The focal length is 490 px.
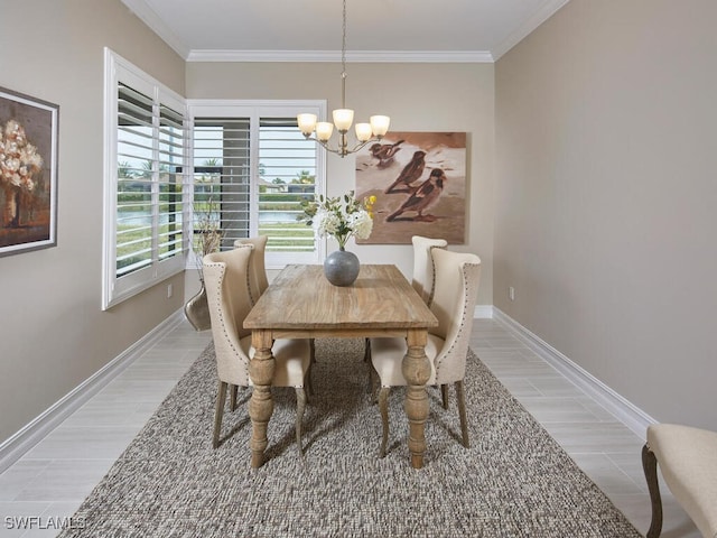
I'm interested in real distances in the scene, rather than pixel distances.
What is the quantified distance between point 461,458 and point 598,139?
2228mm

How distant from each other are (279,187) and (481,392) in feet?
10.1

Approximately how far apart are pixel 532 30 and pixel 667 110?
83.4 inches

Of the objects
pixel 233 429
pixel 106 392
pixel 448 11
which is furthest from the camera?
pixel 448 11

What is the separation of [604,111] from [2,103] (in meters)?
3.36

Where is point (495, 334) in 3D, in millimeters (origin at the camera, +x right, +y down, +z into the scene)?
(1350, 645, 4816)

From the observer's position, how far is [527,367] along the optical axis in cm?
389

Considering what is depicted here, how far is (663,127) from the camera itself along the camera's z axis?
258 cm

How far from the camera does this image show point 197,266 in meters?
5.23

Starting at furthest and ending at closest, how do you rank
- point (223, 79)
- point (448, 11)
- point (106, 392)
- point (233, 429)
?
point (223, 79) > point (448, 11) > point (106, 392) > point (233, 429)

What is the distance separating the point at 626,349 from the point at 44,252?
340cm

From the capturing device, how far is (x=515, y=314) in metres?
4.81

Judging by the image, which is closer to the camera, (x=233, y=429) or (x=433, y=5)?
(x=233, y=429)

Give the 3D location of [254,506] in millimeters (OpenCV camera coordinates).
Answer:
(-440, 1006, 2078)

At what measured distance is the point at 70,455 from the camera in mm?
2482

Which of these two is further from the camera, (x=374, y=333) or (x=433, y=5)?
(x=433, y=5)

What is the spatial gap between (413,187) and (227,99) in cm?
219

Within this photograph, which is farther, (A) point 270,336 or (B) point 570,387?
(B) point 570,387

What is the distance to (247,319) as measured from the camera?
229cm

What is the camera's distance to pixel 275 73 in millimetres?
5180

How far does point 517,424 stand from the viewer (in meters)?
2.86

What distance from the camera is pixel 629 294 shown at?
9.54 ft

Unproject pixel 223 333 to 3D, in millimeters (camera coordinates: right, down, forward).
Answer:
(-682, 325, 2473)
